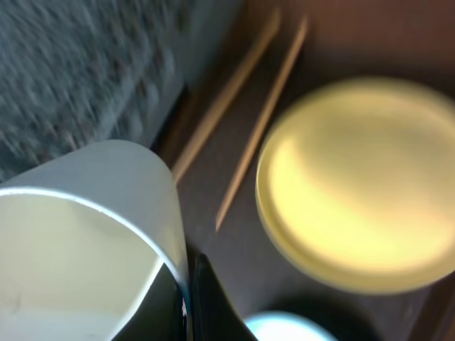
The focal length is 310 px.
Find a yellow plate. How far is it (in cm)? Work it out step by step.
Location: (372, 190)
Opposite edges: (372, 79), (372, 292)
Size in the image = 292 − 79 = 213 px
Actual size ≈ 20.4 cm
Distance from the camera = focal length × actual size / size in the image = 310 × 20.4 / 213 = 29.7 cm
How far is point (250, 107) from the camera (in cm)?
35.9
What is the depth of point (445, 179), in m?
0.263
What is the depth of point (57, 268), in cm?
13.0
